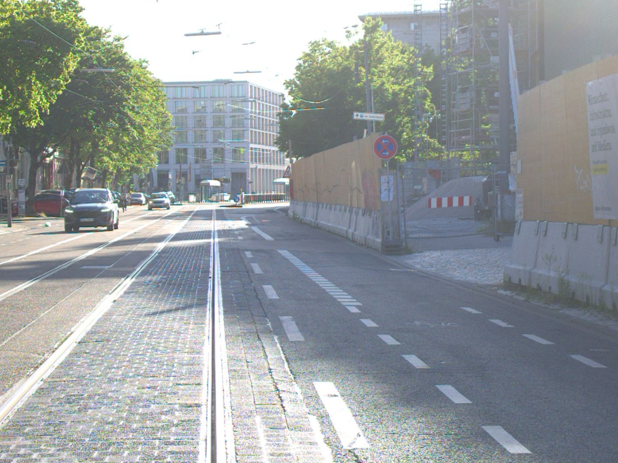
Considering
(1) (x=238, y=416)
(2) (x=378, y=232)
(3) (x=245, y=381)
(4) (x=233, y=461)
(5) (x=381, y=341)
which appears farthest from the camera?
(2) (x=378, y=232)

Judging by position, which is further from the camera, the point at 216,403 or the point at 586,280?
the point at 586,280

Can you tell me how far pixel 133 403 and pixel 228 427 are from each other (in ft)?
3.98

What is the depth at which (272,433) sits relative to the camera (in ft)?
30.3

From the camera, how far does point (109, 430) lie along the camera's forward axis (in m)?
9.43

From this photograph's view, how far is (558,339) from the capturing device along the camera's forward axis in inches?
579

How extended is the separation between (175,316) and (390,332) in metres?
3.18

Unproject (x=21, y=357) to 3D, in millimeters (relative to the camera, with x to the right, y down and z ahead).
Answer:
(-2529, 1104, 13329)

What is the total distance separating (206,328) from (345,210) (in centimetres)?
3960

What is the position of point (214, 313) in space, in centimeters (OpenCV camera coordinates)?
(-110, 95, 1765)

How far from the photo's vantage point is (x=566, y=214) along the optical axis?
2164cm

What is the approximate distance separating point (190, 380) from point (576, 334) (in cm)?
511

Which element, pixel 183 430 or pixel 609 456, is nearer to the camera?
pixel 609 456

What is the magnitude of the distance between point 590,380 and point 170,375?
327 centimetres

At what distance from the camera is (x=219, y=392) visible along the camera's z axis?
1111 centimetres

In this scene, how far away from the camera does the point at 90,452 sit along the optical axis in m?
8.66

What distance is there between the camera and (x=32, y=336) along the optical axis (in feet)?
49.7

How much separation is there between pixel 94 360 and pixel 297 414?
3.67 meters

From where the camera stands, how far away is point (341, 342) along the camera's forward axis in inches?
567

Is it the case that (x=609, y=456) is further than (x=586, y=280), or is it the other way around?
(x=586, y=280)

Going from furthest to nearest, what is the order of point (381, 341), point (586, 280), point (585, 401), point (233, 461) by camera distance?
point (586, 280)
point (381, 341)
point (585, 401)
point (233, 461)

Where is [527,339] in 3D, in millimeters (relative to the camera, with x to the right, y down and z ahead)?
(2123, 1041, 14791)

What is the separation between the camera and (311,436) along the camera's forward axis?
29.6 feet
